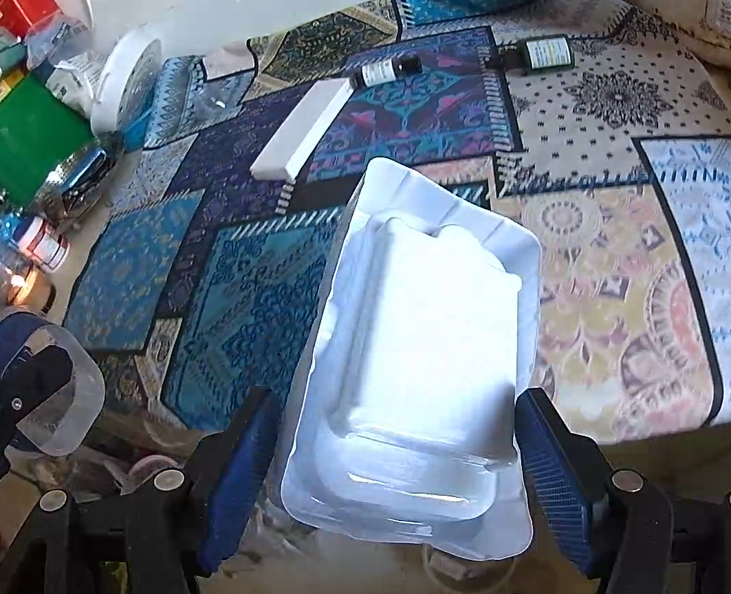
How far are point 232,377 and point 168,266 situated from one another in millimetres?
168

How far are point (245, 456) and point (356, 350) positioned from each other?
41mm

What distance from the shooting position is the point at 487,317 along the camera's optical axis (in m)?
0.126

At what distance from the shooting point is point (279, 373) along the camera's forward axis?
0.917 feet

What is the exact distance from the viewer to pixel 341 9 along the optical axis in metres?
0.520

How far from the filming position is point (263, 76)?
0.571 m

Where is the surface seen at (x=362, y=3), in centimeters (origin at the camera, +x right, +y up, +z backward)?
(-1.2, 42.3, -50.4)

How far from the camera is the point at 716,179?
23.1 centimetres

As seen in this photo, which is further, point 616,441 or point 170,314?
point 170,314

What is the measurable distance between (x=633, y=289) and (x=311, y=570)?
100.4 cm

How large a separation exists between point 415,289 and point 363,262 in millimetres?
19

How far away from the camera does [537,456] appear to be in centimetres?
9.1

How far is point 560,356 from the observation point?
0.719 ft

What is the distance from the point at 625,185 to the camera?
25.9cm

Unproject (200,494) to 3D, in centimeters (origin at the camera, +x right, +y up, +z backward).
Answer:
(-3.2, -3.7, -7.0)

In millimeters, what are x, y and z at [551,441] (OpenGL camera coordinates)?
(41, -32, -84)

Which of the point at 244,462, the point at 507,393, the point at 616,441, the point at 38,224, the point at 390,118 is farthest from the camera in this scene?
the point at 38,224

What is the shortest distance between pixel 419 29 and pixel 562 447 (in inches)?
22.88

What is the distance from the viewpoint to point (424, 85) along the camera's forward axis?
0.408 metres

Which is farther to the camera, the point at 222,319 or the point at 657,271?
the point at 222,319

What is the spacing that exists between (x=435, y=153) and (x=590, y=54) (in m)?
0.230

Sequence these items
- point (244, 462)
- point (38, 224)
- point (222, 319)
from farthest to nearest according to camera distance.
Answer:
point (38, 224)
point (222, 319)
point (244, 462)
